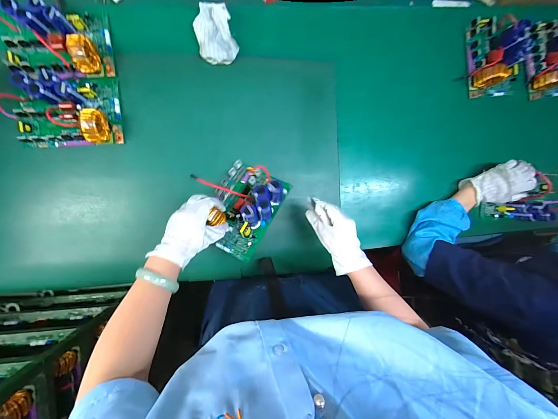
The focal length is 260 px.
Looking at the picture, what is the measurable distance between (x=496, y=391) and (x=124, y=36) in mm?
817

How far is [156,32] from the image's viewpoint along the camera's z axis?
1.865 ft

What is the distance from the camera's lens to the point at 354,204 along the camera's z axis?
0.647 m

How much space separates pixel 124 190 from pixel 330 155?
0.487 meters

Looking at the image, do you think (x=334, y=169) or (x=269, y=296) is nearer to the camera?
(x=269, y=296)

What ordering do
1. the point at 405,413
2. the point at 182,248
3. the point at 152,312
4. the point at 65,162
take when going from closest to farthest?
the point at 405,413, the point at 152,312, the point at 182,248, the point at 65,162

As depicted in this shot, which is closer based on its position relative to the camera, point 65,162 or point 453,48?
point 65,162

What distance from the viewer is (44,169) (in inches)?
21.42

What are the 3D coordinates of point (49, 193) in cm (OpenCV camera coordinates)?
(-49.3, -3.5, 54.8)

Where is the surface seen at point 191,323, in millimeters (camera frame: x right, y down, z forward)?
(-228, 297, 668)

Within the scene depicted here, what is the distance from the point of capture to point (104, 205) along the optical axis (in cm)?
56.6

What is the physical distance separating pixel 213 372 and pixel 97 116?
1.700 feet

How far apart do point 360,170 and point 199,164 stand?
39.6cm

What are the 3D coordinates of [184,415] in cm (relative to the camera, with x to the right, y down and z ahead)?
(-8.9, 19.3, 24.0)

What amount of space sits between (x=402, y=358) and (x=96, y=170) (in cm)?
64.5

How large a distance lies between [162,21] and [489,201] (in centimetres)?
89.1

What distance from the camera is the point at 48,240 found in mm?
548

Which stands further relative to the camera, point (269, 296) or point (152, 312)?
point (269, 296)

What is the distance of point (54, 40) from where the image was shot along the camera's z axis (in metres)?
0.525

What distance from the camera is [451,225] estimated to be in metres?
0.610

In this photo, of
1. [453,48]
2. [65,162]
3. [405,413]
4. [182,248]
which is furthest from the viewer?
[453,48]

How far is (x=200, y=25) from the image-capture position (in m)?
0.556

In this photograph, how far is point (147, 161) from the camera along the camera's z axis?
0.582m
